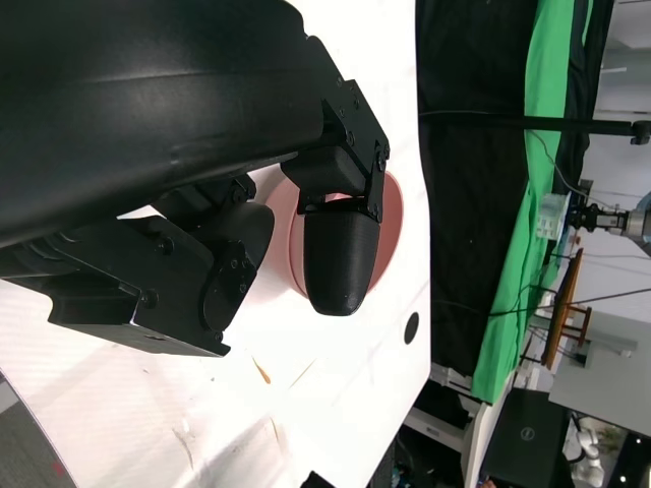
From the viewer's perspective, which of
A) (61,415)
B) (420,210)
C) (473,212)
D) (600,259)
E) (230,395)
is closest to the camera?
(61,415)

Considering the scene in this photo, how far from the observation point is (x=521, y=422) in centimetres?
159.3

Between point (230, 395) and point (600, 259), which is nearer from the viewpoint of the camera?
point (230, 395)

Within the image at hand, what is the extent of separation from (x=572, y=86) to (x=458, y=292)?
54.0cm

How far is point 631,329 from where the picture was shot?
1.606m

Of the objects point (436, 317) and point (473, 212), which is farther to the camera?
point (436, 317)

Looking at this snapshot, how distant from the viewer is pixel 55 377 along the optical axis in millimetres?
235

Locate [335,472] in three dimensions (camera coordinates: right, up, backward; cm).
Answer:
(0.6, -33.9, -59.4)

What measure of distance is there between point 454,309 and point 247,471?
80.8cm

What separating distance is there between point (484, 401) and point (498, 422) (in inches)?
20.42

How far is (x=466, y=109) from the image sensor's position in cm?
76.9

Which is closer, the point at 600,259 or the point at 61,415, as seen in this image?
the point at 61,415

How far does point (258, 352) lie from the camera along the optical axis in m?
0.388

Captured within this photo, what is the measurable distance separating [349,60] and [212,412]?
361 millimetres

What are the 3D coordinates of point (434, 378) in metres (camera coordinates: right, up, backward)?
(0.336, -0.437, -1.301)

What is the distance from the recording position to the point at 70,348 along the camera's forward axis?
239mm

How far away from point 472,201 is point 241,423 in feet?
2.298

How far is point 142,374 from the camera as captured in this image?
0.935 feet

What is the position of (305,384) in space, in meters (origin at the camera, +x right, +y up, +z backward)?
(-0.029, -0.165, -0.472)

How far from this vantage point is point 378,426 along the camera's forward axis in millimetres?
706

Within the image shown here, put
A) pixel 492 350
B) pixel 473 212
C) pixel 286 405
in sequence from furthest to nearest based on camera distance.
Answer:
pixel 492 350, pixel 473 212, pixel 286 405

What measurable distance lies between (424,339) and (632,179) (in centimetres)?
154.2

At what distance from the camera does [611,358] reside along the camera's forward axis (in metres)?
1.514
